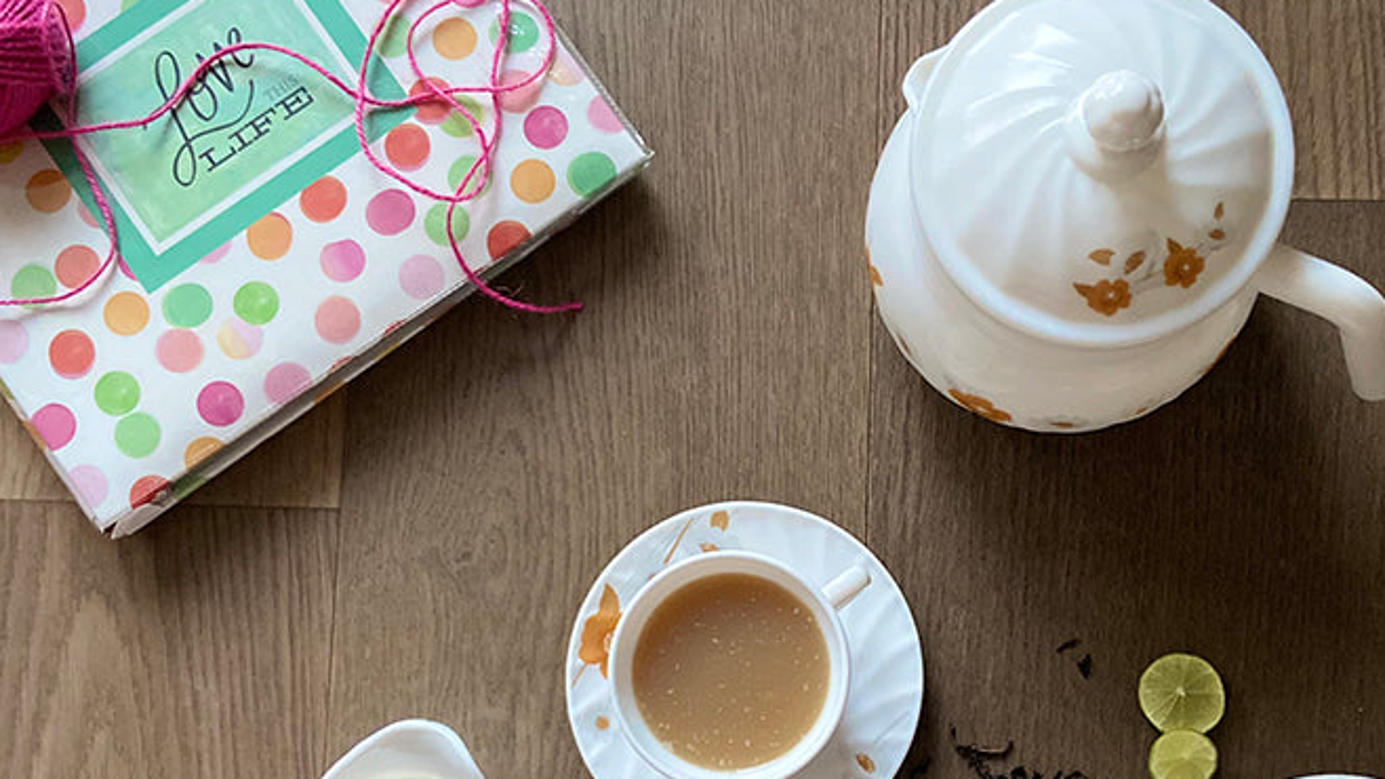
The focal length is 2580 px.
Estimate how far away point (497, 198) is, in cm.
97.2
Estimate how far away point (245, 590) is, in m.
0.99
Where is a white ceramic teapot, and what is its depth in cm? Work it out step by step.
Pixel: (1093, 207)
Edges: (882, 156), (1383, 300)
Size in the image = √((1383 − 882)² + (300 − 156)²) = 521 px
Real size ≈ 16.9 cm
Distance from the camera = focal length × real size / size in the image = 2580 × 16.9 / 521 = 83.7 cm
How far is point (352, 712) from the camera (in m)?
0.99
